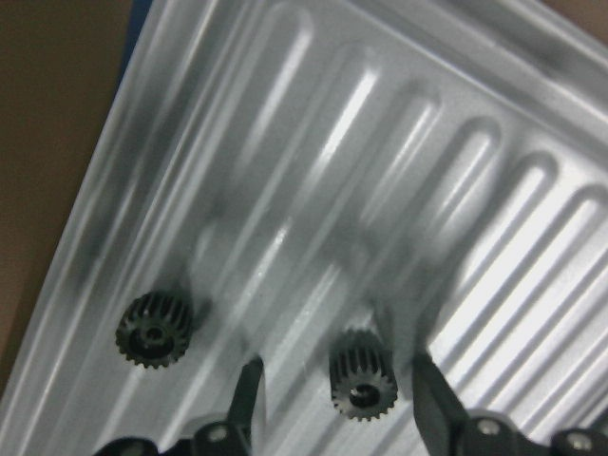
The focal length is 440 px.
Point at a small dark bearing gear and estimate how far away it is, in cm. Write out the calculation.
Location: (155, 328)
Opposite edges: (141, 363), (170, 295)
Size in pixels = sqrt((170 - 141)^2 + (363 - 295)^2) = 74 px
Physical size ≈ 2.2 cm
Distance from the camera = focal length * physical size / size in pixels = 440 * 2.2 / 74 = 13.1 cm
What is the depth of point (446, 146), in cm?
12.7
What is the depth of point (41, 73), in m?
0.12
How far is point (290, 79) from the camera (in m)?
0.12
